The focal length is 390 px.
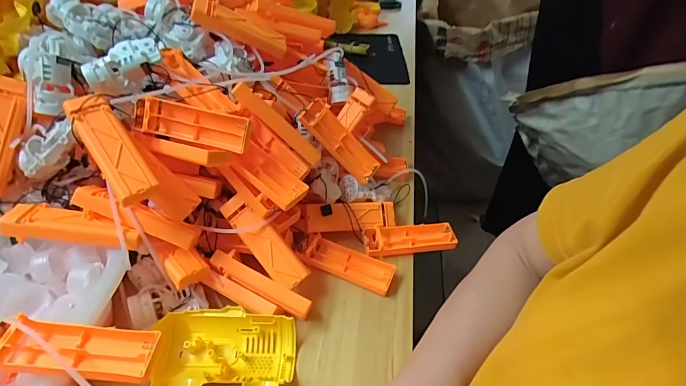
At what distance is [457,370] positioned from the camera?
0.305m

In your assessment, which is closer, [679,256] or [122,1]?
[679,256]

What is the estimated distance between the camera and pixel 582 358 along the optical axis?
0.207 meters

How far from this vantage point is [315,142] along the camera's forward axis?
0.462m

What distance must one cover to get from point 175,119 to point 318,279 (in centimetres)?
21.9

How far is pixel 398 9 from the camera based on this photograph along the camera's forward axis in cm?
103.4

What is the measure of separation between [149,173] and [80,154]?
0.085 metres

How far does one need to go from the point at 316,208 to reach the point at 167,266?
0.163m

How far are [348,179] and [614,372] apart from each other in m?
0.336

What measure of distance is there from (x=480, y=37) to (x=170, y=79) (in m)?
0.935

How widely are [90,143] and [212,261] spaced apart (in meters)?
0.149

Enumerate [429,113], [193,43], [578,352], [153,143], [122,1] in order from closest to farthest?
[578,352] < [153,143] < [193,43] < [122,1] < [429,113]

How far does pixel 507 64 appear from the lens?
1.189 metres

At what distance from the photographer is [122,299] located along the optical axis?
0.388 meters

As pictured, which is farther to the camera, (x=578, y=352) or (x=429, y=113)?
(x=429, y=113)

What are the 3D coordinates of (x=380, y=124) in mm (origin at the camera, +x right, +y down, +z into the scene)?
(59, -109, 624)

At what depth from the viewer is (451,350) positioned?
12.41 inches

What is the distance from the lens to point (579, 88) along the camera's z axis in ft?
1.879

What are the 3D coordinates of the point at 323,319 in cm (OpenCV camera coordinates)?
(-2.0, 12.9, 40.2)

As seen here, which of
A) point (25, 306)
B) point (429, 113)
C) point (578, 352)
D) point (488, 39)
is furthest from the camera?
point (429, 113)

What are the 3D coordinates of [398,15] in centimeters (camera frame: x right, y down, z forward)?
(14.4, -46.4, 102.9)

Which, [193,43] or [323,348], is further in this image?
[193,43]

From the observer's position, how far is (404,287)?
431 mm
